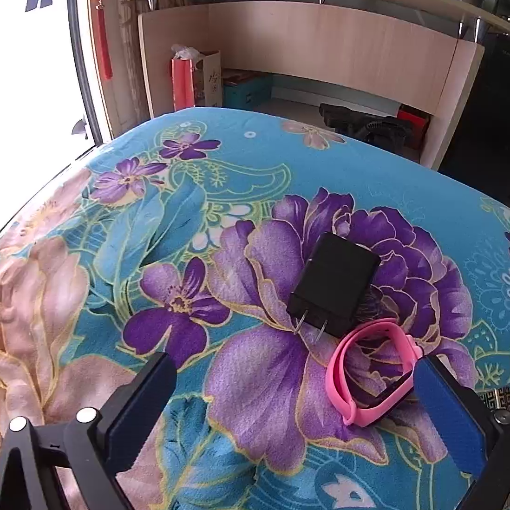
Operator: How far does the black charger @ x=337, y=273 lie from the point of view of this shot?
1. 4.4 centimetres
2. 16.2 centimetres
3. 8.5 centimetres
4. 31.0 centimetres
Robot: 2.
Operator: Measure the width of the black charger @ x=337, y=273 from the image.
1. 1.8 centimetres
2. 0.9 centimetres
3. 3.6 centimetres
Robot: 3.
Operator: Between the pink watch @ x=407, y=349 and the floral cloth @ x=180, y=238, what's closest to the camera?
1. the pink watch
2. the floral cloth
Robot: 1.
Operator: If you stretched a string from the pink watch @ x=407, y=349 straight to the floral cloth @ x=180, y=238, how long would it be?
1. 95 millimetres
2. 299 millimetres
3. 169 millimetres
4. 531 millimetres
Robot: 3.
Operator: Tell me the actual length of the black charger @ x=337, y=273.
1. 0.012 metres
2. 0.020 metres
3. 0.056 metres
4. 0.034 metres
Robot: 3.
